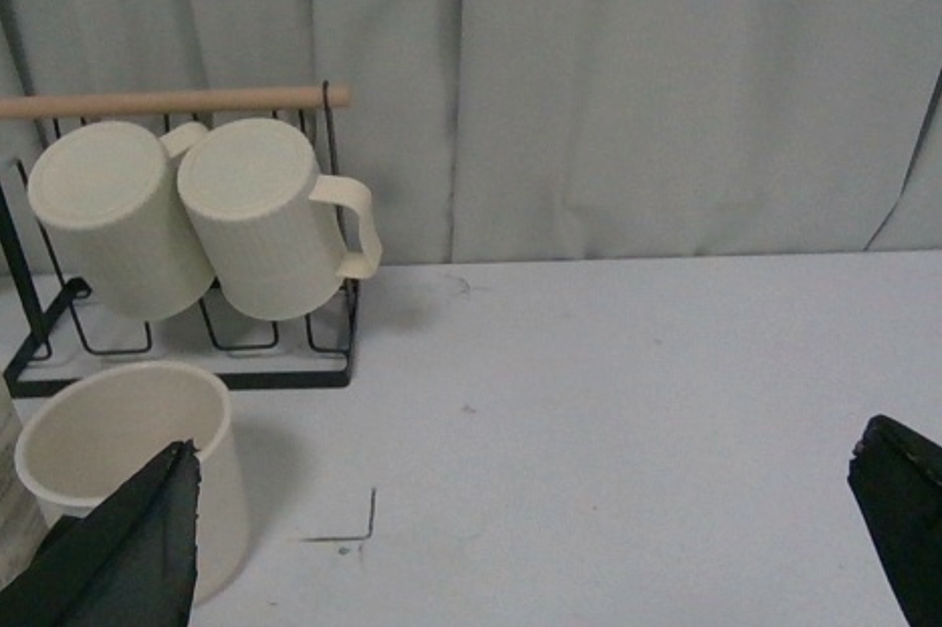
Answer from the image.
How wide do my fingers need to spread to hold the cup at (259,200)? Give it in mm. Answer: 88
